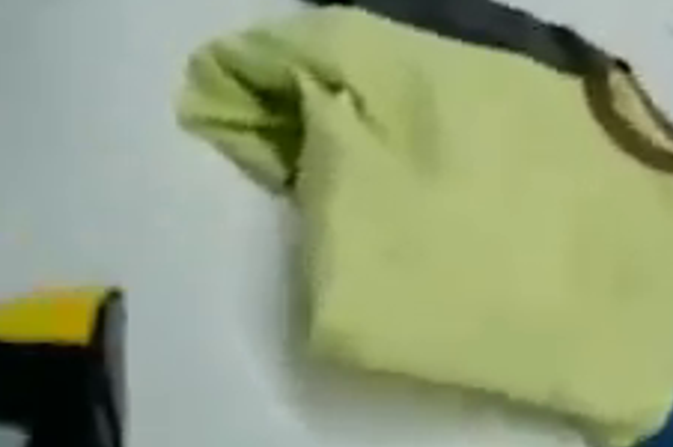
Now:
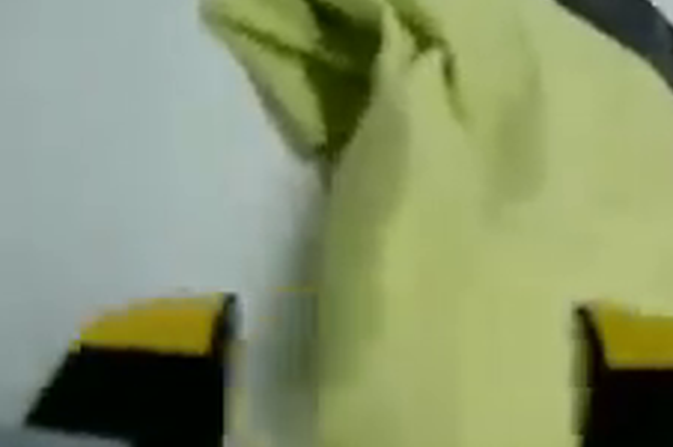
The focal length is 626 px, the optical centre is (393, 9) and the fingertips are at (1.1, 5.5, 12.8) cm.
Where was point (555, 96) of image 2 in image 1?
[449, 100]
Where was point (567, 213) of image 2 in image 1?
[483, 177]
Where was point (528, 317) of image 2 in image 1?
[472, 252]
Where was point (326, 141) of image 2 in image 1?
[287, 178]
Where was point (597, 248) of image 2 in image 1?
[516, 195]
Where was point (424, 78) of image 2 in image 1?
[340, 114]
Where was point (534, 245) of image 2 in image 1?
[462, 206]
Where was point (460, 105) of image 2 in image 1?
[374, 125]
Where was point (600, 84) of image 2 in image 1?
[486, 81]
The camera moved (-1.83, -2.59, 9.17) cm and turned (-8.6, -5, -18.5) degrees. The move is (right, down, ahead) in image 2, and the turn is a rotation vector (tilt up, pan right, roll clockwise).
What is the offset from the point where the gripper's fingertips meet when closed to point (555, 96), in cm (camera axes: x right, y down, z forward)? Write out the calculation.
Match in image 1: (449, 100)
Lens distortion: too large to triangulate
Depth ≈ 25.0 cm
Right of the camera ≈ 6.7 cm
Down from the camera ≈ 3.6 cm
From the fingertips = (right, down, depth) - fingertips = (6.7, 3.6, 25.0) - (1.1, 5.5, 12.8) = (5.6, -1.9, 12.2) cm
Between the fingers? no
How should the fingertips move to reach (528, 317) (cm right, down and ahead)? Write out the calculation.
Match in image 1: (472, 252)
Lens distortion: too large to triangulate
Depth ≈ 15.7 cm
Right of the camera ≈ 3.8 cm
Down from the camera ≈ 8.6 cm
From the fingertips = (right, down, depth) - fingertips = (3.8, 8.6, 15.7) - (1.1, 5.5, 12.8) = (2.7, 3.1, 2.9) cm
Between the fingers? no
